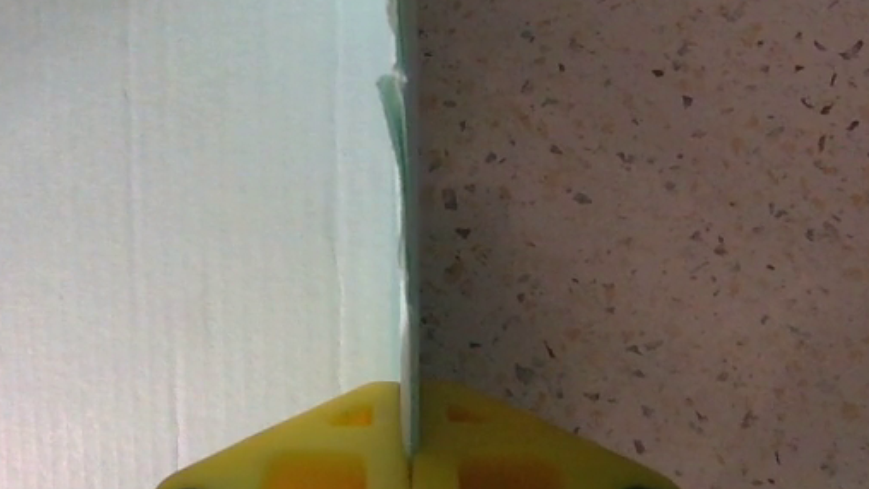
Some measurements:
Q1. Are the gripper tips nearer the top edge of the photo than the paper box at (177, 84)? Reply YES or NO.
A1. NO

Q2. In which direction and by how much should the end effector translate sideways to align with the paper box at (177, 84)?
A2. 0.048 m to the left

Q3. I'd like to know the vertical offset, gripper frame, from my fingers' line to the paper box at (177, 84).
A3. 0.027 m up

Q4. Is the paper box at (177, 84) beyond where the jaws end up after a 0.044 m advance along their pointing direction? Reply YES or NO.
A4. YES

